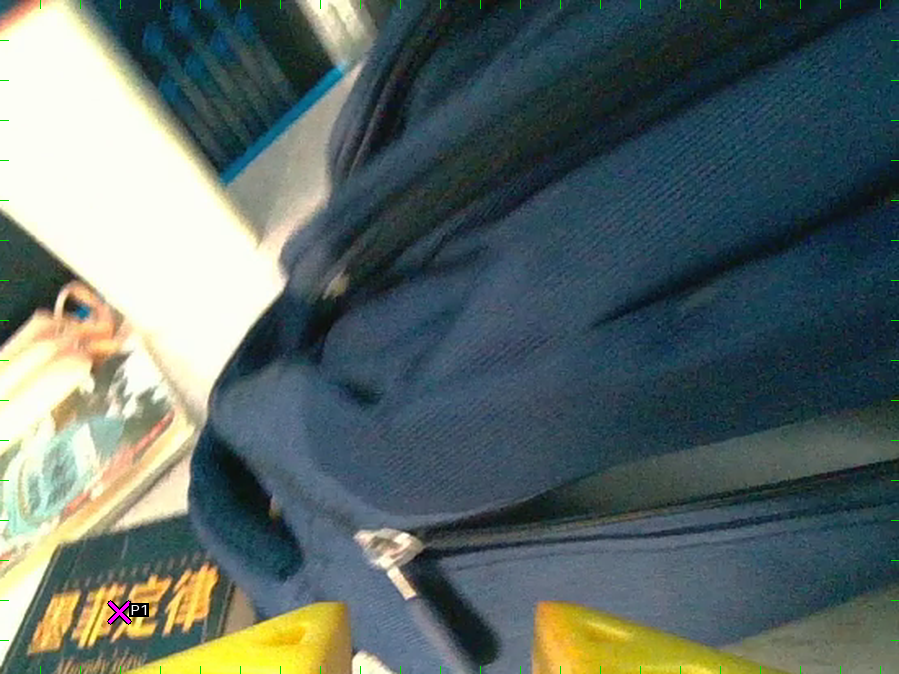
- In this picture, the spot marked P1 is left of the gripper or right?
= left
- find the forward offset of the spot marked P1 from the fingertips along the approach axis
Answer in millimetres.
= 146
